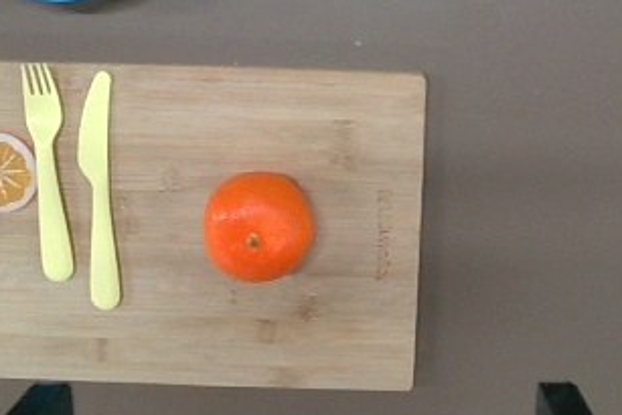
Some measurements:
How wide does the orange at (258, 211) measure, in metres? Something like 0.072 m.
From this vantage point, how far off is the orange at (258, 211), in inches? Its depth is about 20.2 in.
